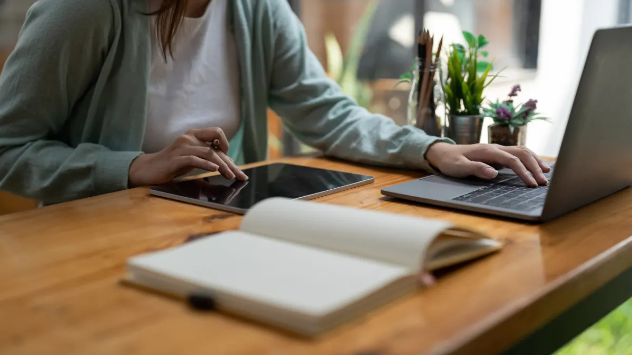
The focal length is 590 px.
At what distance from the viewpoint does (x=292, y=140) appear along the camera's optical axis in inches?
119

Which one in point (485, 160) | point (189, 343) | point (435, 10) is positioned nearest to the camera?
point (189, 343)

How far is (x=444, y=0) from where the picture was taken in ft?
7.52

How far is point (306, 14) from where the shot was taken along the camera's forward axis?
2.90 meters

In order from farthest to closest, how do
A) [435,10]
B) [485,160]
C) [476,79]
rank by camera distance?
[435,10] → [476,79] → [485,160]

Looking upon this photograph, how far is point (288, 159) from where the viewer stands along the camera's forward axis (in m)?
1.27

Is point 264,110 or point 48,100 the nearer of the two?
point 48,100

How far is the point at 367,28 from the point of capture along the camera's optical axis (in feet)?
9.09

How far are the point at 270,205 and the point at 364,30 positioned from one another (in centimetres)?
226

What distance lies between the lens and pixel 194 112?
1285 millimetres

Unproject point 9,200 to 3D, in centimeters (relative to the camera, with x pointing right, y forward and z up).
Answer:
(-98, 189, -7)

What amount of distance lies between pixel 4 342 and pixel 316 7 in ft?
8.73

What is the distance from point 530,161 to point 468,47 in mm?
438

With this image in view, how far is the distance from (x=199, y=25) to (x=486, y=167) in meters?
0.70

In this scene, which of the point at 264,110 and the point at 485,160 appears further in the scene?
the point at 264,110

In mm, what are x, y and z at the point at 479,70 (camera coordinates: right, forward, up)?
(345, 1254, 226)

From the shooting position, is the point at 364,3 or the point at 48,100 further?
the point at 364,3

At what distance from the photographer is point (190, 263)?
0.53 metres

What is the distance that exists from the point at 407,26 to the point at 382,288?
86.7 inches

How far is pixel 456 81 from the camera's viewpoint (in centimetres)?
122

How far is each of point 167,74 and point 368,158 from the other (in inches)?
17.9

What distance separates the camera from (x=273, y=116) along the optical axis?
9.75 ft

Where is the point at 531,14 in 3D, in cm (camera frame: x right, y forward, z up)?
(70, 194, 53)
